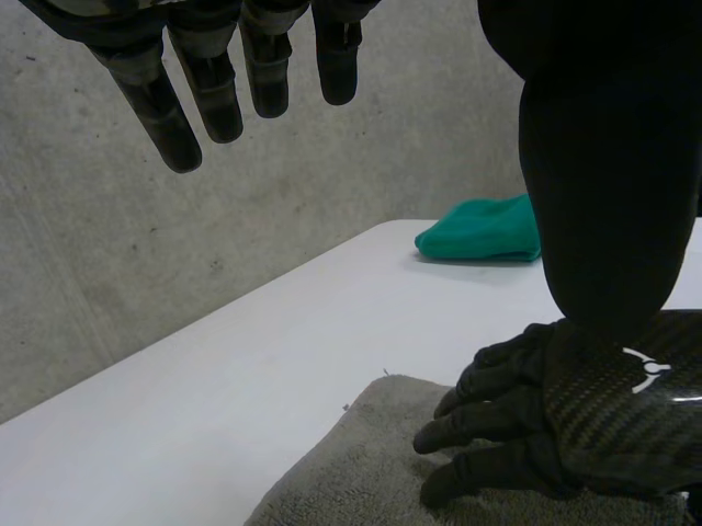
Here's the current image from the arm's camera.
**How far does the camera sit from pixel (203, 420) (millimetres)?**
around 442 mm

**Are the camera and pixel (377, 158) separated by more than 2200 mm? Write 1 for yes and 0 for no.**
0

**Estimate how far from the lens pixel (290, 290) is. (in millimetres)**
around 741 mm

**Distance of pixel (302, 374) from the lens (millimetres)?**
around 477 mm

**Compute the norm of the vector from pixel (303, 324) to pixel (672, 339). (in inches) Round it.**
around 18 in

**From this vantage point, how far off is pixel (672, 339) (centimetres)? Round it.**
around 18 cm

